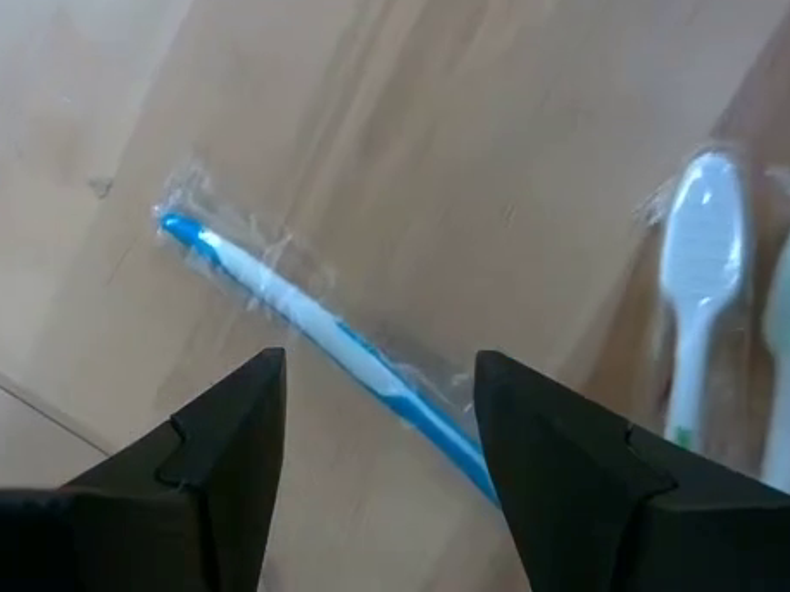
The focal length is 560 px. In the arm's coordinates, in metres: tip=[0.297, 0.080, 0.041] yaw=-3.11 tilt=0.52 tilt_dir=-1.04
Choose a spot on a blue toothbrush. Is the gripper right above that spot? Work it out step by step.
Blue toothbrush: at (323, 339)
Going straight down, the gripper lands at: (401, 375)
Offset right in the picture: about -0.020 m
Offset up in the picture: about 0.009 m
Picture right, in the arm's axes = (cos(yaw), sin(yaw)) = (cos(-3.11), sin(-3.11)) = (-1.000, -0.032)
Picture up, in the arm's axes = (-sin(yaw), cos(yaw)) = (0.032, -1.000)
Move = offset right * picture right + offset up * picture up = -0.020 * (-1.000, -0.032) + 0.009 * (0.032, -1.000) = (0.020, -0.008) m
Target = tip + move = (0.297, 0.080) + (0.020, -0.008) = (0.317, 0.072) m
Length of the move = sqrt(0.020^2 + (-0.008)^2) = 0.022 m
Lined up (within 0.02 m)? 0.022 >= 0.02, so no
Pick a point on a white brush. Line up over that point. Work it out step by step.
White brush: at (697, 245)
Going straight down, the gripper lands at: (401, 375)
Offset right in the picture: about 0.066 m
Offset up in the picture: about 0.028 m
Picture right, in the arm's axes = (cos(yaw), sin(yaw)) = (cos(-3.11), sin(-3.11)) = (-1.000, -0.032)
Picture up, in the arm's axes = (-sin(yaw), cos(yaw)) = (0.032, -1.000)
Move = offset right * picture right + offset up * picture up = 0.066 * (-1.000, -0.032) + 0.028 * (0.032, -1.000) = (-0.065, -0.030) m
Target = tip + move = (0.297, 0.080) + (-0.065, -0.030) = (0.232, 0.050) m
Length of the move = sqrt((-0.065)^2 + (-0.030)^2) = 0.072 m
Lined up to begin with (within 0.02 m)? 0.072 >= 0.02, so no
